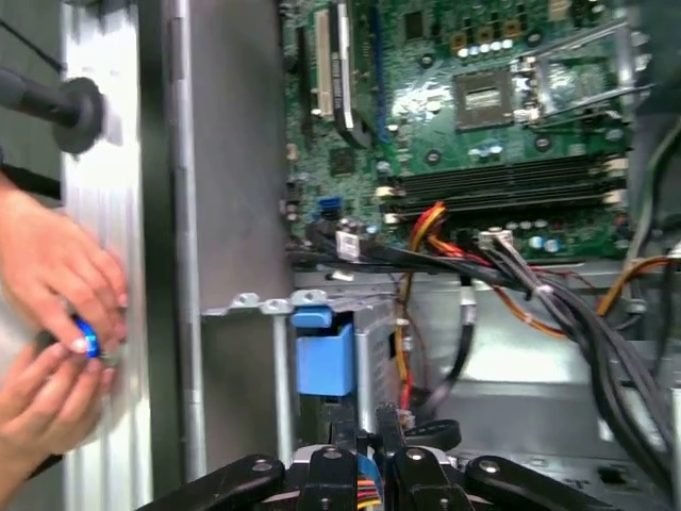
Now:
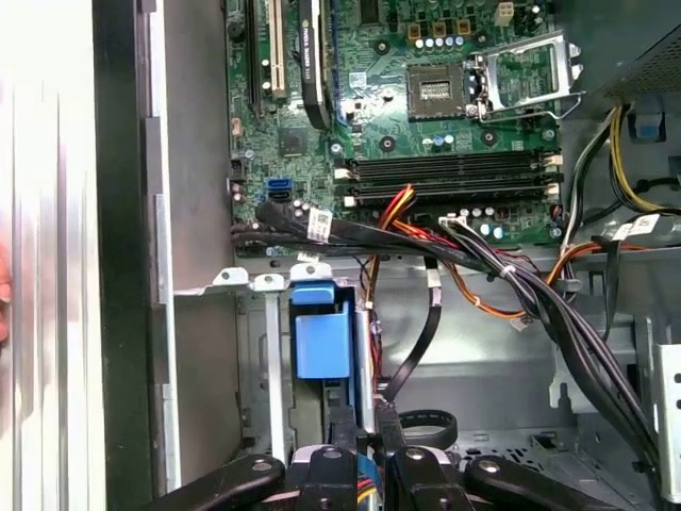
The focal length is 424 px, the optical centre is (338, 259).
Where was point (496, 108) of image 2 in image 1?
[549, 111]
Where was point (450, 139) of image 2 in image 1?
[498, 149]
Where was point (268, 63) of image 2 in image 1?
[316, 91]
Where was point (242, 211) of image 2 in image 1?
[298, 229]
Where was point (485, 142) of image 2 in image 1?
[538, 148]
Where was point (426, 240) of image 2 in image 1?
[459, 257]
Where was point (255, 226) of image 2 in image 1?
[308, 243]
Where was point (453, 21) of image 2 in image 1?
[501, 24]
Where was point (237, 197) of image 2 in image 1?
[292, 217]
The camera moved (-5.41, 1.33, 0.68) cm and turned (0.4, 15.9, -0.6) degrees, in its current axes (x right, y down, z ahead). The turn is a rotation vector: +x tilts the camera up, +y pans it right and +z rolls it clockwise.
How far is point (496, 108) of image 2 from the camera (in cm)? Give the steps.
In image 1: (549, 111)
Lens distortion: small
Corrected for the turn = (549, 111) rotated by (-0.4, -15.9, 0.6) degrees = (418, 129)
Disparity in x = 418 - 496 = -78 px
Pixels from centre = 418 - 338 = 80 px
Depth = (focal length · move right - pixels from centre · move ahead) / disparity = (424 · (-5.41) - 80 · 0.68) / (-78) = (-2293.84 - 54.4) / (-78) = -2348.24 / (-78) = 30.1 cm
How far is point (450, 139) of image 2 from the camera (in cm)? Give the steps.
In image 1: (498, 149)
Lens distortion: small
Corrected for the turn = (498, 149) rotated by (-0.4, -15.9, 0.6) degrees = (374, 160)
Disparity in x = 374 - 450 = -76 px
Pixels from centre = 374 - 338 = 36 px
Depth = (focal length · move right - pixels from centre · move ahead) / disparity = (424 · (-5.41) - 36 · 0.68) / (-76) = (-2293.84 - 24.48) / (-76) = -2318.32 / (-76) = 30.5 cm
